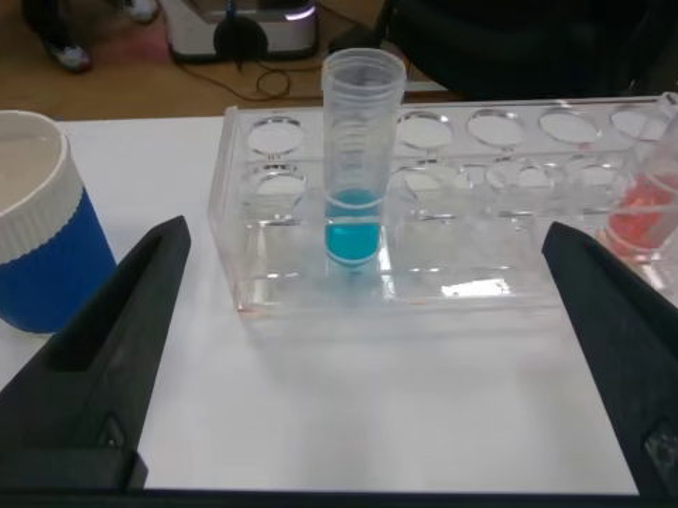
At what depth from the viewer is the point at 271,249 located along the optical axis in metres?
0.251

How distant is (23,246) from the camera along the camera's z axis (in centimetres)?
17.2

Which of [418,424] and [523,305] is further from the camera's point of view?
[523,305]

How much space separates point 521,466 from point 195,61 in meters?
1.875

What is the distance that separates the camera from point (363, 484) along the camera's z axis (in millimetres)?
188

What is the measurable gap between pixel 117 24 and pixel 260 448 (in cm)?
227.3

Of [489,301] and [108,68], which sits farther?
[108,68]

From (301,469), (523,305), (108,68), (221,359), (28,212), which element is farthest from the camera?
(108,68)

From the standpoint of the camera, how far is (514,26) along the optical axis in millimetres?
791

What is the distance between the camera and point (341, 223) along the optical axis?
0.191m

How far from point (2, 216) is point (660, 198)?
27.2 centimetres

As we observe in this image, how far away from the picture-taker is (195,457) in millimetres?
193

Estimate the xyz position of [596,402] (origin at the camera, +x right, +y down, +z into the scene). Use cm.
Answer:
(11.8, 6.8, 21.0)

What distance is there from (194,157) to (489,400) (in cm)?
23.9

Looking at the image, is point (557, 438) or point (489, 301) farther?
point (489, 301)

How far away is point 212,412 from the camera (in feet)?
0.672

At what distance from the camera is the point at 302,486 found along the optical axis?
18.7cm

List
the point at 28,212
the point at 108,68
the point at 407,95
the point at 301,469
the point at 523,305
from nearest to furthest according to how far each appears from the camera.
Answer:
the point at 28,212 < the point at 301,469 < the point at 523,305 < the point at 407,95 < the point at 108,68

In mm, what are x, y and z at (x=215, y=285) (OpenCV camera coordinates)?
(-68, 17, 248)

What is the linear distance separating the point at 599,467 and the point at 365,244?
13.7cm

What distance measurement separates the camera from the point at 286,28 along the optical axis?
5.462ft

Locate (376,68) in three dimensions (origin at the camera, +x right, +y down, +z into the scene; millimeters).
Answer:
(13, -67, 164)

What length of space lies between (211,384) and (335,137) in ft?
0.419
